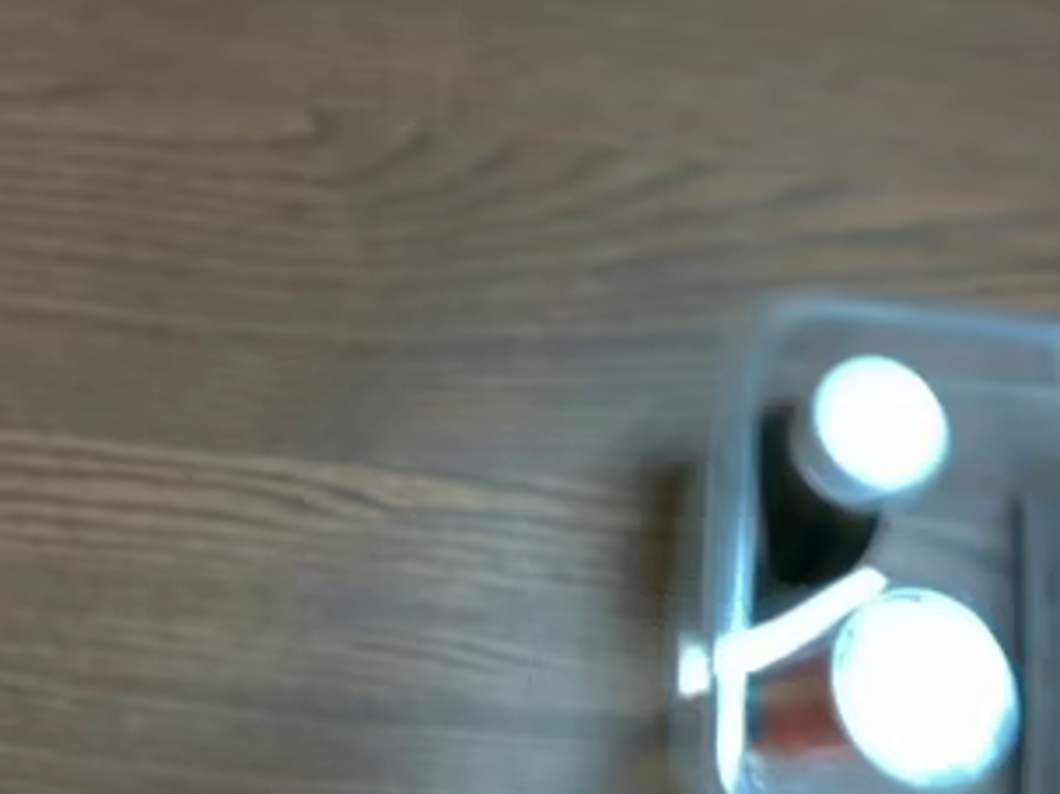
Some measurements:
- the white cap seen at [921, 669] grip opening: 3 centimeters.
